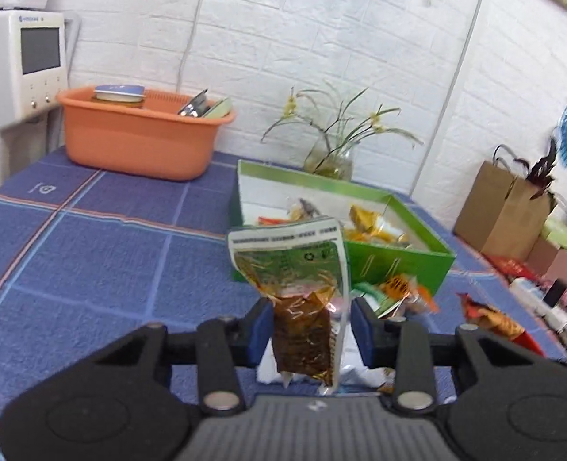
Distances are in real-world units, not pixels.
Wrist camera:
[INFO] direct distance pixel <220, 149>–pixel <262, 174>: 298 mm
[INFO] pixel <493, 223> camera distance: 804 mm
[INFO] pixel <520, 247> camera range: 856 mm
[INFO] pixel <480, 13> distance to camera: 634 mm
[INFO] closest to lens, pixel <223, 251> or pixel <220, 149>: Pixel <223, 251>
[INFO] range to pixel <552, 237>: 814 mm
